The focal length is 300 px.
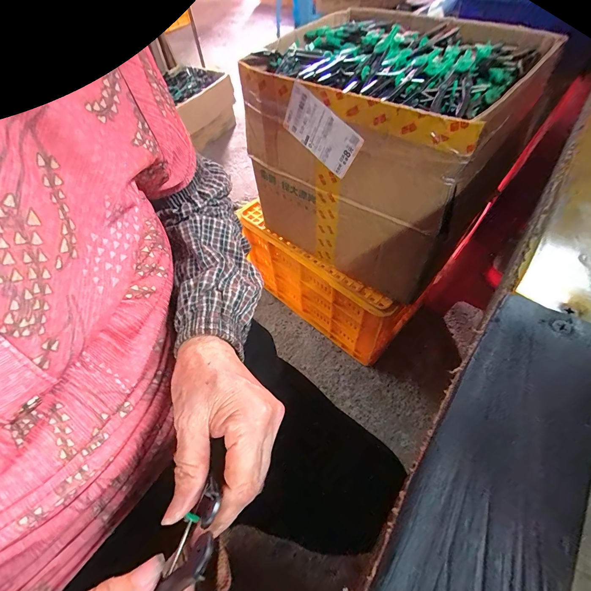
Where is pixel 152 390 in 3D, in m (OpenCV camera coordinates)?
(-0.115, 0.076, 0.244)

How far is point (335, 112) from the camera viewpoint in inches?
16.97

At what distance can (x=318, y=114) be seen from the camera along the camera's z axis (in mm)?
451

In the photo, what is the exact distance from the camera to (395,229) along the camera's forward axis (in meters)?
0.490

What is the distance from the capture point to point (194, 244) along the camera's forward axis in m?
0.281

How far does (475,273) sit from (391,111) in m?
0.472

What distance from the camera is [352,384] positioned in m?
0.798

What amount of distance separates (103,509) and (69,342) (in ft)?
0.493

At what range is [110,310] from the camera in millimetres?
189

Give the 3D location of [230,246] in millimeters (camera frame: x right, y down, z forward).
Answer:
(-65, -49, 304)

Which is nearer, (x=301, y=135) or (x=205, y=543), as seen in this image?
(x=205, y=543)

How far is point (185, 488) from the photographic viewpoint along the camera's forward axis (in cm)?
18.0

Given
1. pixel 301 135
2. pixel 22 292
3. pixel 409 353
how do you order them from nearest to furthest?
pixel 22 292, pixel 301 135, pixel 409 353

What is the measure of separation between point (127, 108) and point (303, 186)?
0.397m

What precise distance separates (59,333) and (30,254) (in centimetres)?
4.3

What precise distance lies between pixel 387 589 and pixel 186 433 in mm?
133

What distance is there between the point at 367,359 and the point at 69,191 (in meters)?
0.745

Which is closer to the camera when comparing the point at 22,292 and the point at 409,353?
the point at 22,292

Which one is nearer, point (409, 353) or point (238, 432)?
point (238, 432)

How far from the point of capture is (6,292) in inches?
5.50

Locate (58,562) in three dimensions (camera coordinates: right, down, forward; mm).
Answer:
(-165, 186, 212)

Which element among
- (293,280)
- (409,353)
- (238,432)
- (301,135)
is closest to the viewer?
(238,432)

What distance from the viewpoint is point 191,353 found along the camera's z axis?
8.38 inches
